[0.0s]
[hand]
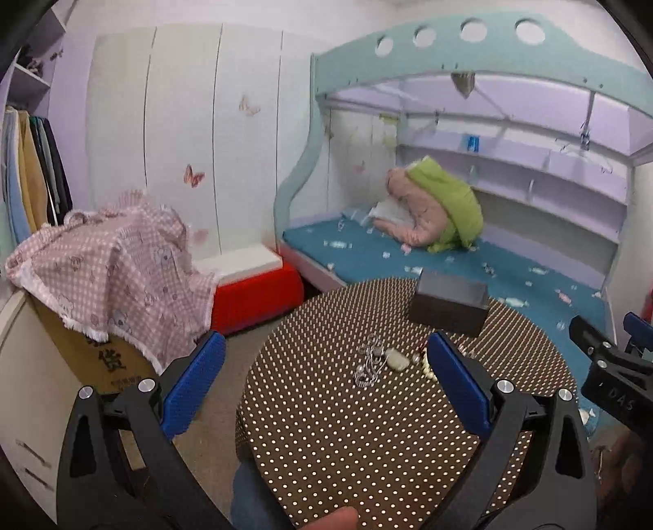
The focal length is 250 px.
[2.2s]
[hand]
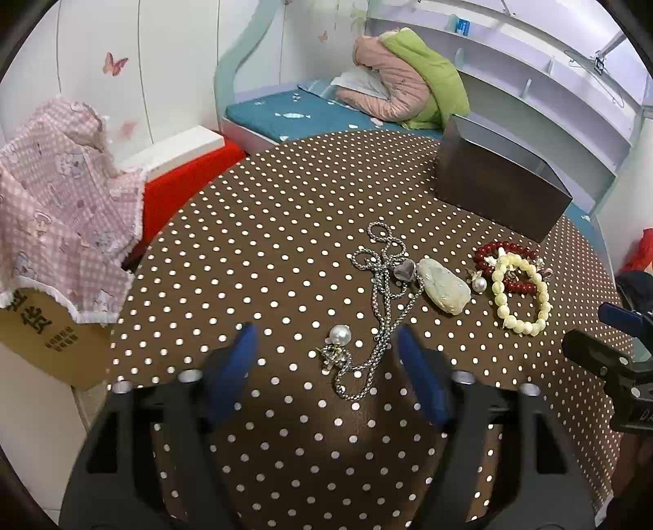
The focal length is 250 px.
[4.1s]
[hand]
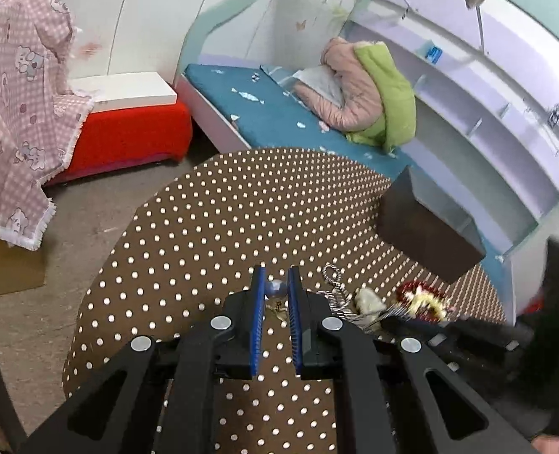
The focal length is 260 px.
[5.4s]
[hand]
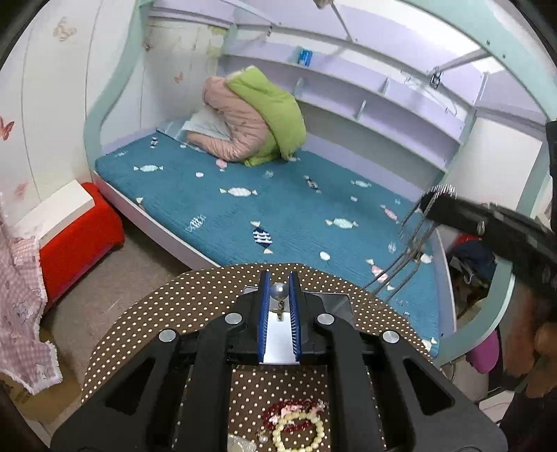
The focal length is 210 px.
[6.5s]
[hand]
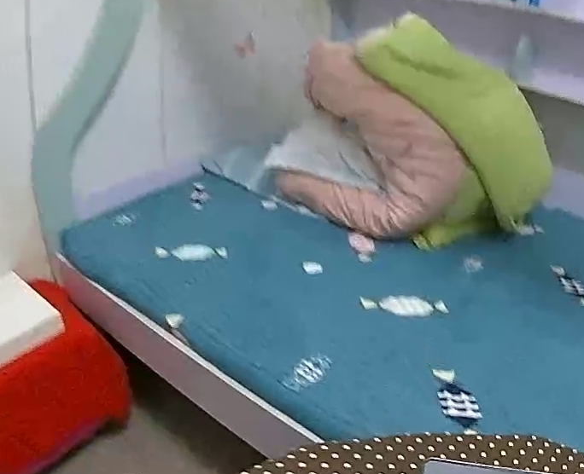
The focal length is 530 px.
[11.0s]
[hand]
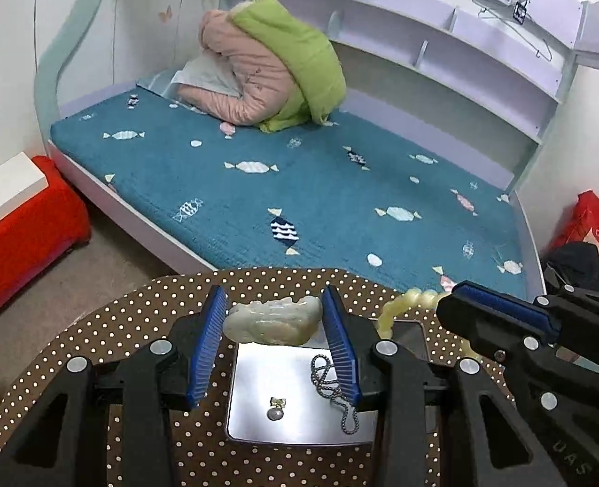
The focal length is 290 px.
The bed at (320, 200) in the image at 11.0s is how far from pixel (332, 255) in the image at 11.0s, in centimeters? 21.8
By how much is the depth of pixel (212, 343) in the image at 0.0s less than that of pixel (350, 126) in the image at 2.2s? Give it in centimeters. 90.9
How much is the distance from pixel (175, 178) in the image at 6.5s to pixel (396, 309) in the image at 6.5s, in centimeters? 86.6
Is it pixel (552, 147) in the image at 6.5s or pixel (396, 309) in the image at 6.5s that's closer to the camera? pixel (396, 309) in the image at 6.5s
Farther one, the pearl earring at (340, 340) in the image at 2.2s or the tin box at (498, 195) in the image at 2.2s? tin box
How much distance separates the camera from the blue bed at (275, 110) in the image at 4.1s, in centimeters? 111.9
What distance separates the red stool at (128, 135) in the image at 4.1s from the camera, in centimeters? 88.6
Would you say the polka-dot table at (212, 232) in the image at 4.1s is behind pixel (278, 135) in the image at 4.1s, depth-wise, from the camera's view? no
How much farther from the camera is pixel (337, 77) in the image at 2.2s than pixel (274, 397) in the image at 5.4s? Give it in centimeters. 90.4
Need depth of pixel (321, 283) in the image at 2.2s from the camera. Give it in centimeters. 15.3
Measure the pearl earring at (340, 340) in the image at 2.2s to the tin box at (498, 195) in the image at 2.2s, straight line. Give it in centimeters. 19.9
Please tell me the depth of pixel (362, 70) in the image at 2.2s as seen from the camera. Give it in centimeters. 105.5
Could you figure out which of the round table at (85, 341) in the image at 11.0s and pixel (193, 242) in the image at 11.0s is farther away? pixel (193, 242) in the image at 11.0s
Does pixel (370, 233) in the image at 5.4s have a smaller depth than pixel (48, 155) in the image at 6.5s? yes
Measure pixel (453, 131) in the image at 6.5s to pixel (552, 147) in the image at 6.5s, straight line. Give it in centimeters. 53.1
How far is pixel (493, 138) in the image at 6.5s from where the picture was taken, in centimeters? 120.4
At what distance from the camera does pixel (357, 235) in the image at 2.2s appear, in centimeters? 18.1
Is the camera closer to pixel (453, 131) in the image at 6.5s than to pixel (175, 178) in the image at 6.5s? yes
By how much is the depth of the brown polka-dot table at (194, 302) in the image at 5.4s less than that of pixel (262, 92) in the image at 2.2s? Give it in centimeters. 90.0
